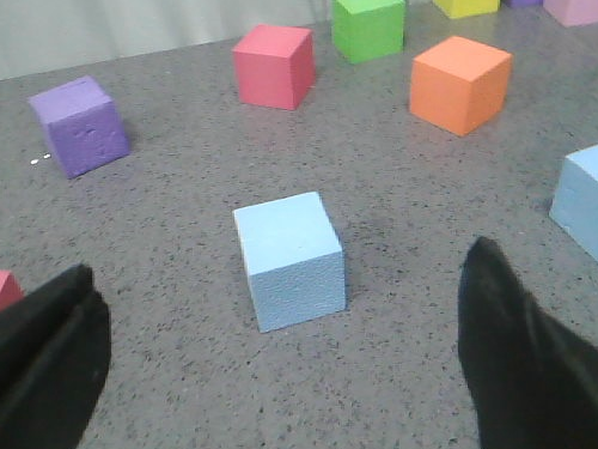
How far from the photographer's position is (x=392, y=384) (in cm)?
36.0

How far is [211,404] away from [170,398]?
0.03 meters

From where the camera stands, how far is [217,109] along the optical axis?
23.44 inches

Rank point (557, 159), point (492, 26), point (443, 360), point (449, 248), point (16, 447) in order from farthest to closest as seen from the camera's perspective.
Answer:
1. point (492, 26)
2. point (557, 159)
3. point (449, 248)
4. point (443, 360)
5. point (16, 447)

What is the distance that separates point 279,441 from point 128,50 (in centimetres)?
52.0

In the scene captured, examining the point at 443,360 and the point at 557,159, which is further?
the point at 557,159

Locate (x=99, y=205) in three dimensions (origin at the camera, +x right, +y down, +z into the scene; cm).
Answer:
(-17.0, -1.7, 50.2)

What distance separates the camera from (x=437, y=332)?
383mm

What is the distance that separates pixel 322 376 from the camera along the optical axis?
1.208 ft

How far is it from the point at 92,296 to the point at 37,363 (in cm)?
1.7

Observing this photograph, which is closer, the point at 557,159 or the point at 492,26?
the point at 557,159

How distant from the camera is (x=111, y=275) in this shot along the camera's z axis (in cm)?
44.2

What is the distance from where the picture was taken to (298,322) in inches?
15.61

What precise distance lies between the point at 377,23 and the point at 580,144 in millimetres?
240

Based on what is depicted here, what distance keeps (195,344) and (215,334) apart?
1.4 cm

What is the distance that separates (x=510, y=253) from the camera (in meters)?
0.42

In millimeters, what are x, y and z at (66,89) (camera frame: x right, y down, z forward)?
(-211, -123, 528)

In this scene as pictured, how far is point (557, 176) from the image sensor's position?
47.7 centimetres

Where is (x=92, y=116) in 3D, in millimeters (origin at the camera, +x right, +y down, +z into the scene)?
(-180, -94, 507)

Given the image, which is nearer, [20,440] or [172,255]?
[20,440]

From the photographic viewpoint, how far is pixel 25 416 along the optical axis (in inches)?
3.21

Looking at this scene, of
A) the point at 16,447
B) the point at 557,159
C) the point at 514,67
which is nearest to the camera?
the point at 16,447

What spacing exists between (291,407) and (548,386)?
287 millimetres
